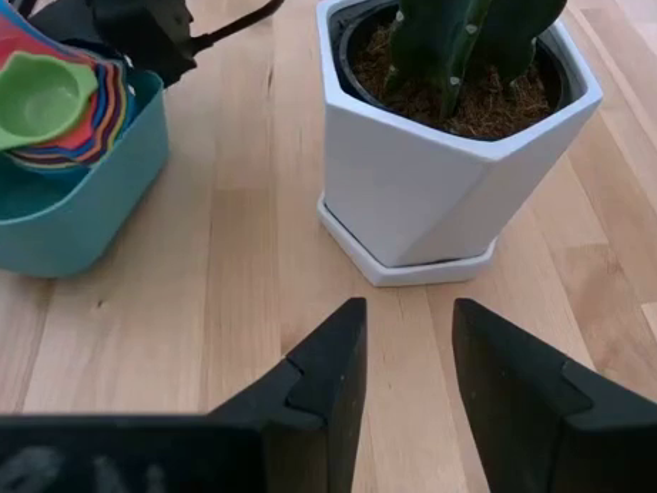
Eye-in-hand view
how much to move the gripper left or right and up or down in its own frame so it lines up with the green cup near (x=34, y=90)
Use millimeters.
199 mm left, then 42 mm up.
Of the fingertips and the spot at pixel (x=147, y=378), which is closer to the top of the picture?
The fingertips.
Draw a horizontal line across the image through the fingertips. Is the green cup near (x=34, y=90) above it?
Yes.
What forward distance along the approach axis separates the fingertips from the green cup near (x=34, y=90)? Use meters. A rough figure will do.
0.17 m.
